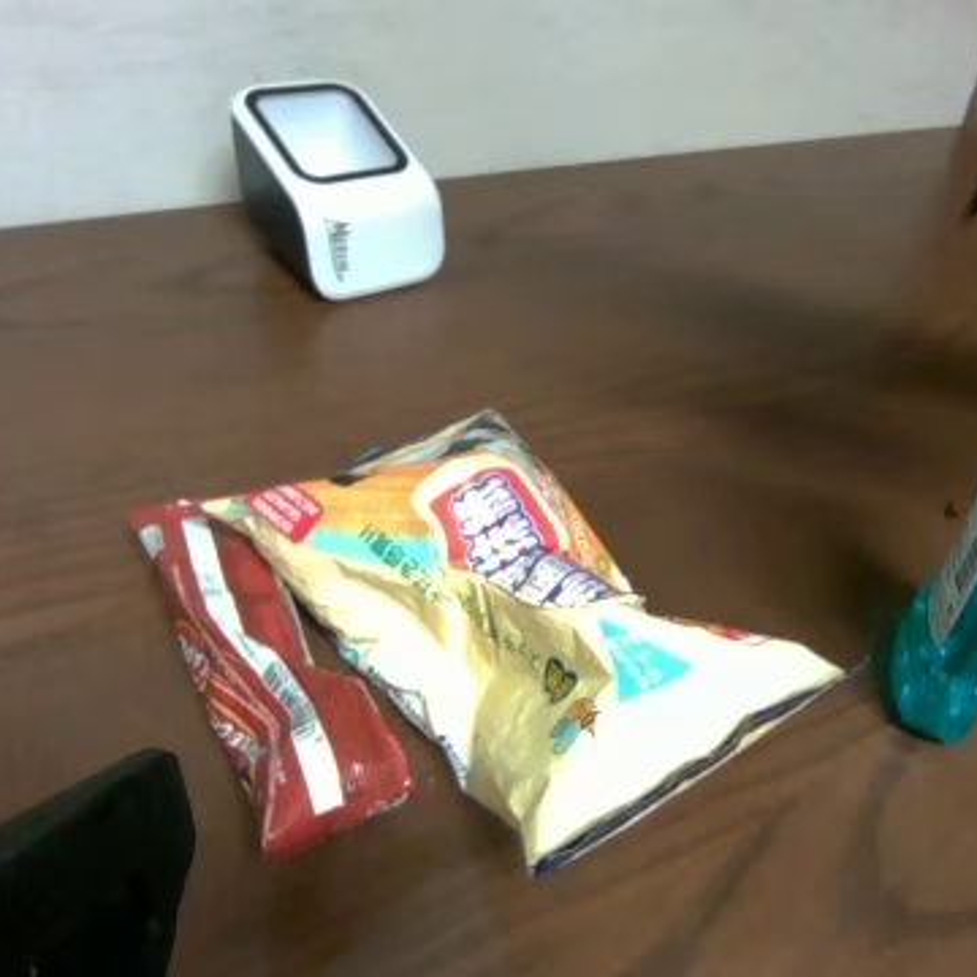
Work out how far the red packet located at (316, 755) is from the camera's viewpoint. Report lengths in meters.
0.255 m

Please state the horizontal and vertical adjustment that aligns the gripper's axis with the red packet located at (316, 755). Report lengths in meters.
0.083 m left / 0.110 m down

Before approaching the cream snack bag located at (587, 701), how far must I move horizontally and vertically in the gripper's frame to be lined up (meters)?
0.004 m left / 0.087 m down

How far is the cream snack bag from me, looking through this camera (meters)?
0.244 m

